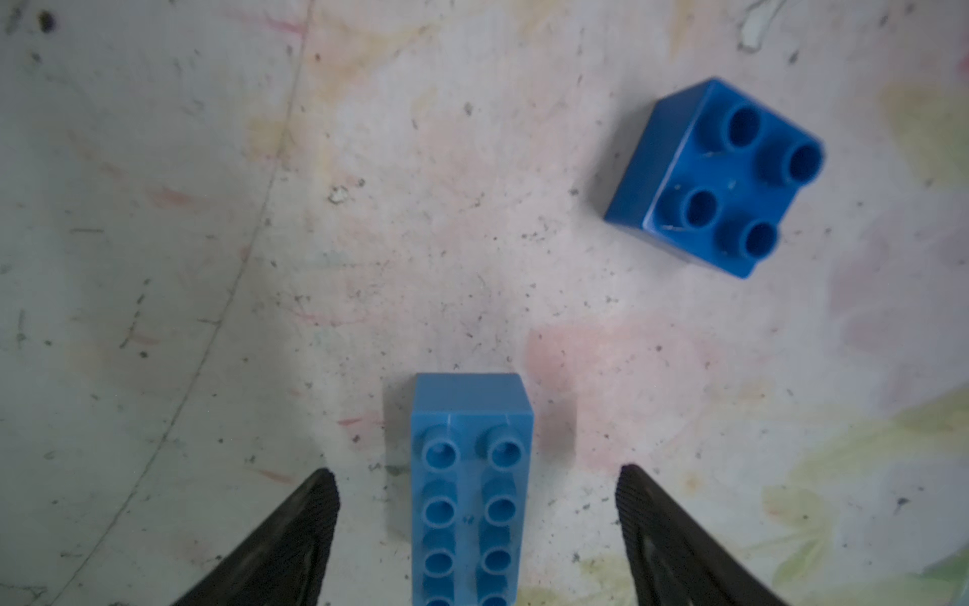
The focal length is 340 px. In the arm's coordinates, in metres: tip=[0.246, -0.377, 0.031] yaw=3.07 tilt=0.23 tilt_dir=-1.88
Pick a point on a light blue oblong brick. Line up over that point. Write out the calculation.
Light blue oblong brick: at (471, 498)
Where the gripper would land: (478, 487)
Gap right in the picture ≈ -0.002 m
Gap up in the picture ≈ 0.001 m
Picture right, in the arm's axes = (cos(yaw), sin(yaw)) = (cos(3.07), sin(3.07)) = (-0.997, 0.072)
Picture up, in the arm's axes = (-sin(yaw), cos(yaw)) = (-0.072, -0.997)
Move = gap right × picture right + gap up × picture up = -0.002 × (-0.997, 0.072) + 0.001 × (-0.072, -0.997) = (0.002, -0.001) m
Target = tip + move = (0.246, -0.377) + (0.002, -0.001) = (0.248, -0.378) m
Length of the move = √(0.002² + (-0.001)²) = 0.002 m
Lined up before moving (within 0.02 m)? 0.002 < 0.02, so yes
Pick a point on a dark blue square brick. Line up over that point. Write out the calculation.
Dark blue square brick: at (718, 178)
Where the gripper would land: (478, 487)
Gap right in the picture ≈ 0.054 m
Gap up in the picture ≈ 0.078 m
Picture right, in the arm's axes = (cos(yaw), sin(yaw)) = (cos(3.07), sin(3.07)) = (-0.997, 0.072)
Picture up, in the arm's axes = (-sin(yaw), cos(yaw)) = (-0.072, -0.997)
Move = gap right × picture right + gap up × picture up = 0.054 × (-0.997, 0.072) + 0.078 × (-0.072, -0.997) = (-0.059, -0.074) m
Target = tip + move = (0.246, -0.377) + (-0.059, -0.074) = (0.187, -0.451) m
Length of the move = √((-0.059)² + (-0.074)²) = 0.095 m
Lined up before moving (within 0.02 m)? 0.095 ≥ 0.02, so no
